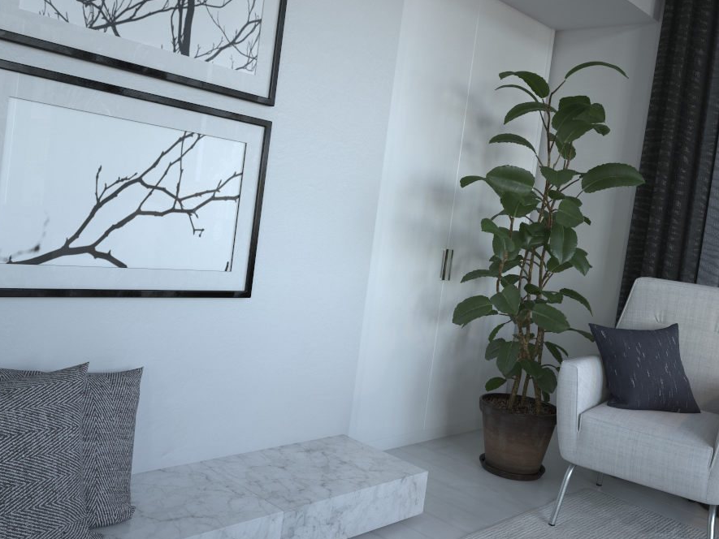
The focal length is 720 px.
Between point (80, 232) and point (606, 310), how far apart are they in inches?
87.7

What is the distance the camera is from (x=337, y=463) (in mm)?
2245

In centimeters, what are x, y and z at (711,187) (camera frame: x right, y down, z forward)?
(134, -31, 270)

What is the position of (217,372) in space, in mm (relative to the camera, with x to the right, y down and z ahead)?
(-413, 300, 2119)

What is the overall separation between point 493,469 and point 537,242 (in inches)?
35.0

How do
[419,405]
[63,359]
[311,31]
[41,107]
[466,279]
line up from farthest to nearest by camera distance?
[419,405]
[466,279]
[311,31]
[63,359]
[41,107]

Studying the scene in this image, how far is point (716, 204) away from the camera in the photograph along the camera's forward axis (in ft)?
8.82

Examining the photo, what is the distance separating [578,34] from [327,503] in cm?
239

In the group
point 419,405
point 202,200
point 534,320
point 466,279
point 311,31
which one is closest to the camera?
point 202,200

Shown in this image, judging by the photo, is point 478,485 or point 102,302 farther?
point 478,485

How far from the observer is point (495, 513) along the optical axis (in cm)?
239

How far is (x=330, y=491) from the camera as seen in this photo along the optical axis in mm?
2016

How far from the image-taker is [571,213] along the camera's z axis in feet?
7.96

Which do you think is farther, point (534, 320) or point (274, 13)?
point (534, 320)

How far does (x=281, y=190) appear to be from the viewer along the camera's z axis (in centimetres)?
219

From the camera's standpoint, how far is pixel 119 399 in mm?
1762

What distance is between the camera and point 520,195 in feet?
8.09

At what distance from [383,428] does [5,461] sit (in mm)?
1648

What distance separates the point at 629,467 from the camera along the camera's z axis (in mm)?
2205

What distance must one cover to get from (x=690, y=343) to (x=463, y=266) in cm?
94

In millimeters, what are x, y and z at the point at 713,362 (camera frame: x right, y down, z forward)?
(1252, 329, 2521)

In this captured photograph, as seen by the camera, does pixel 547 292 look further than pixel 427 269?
No

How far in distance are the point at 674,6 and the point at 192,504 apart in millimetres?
2554
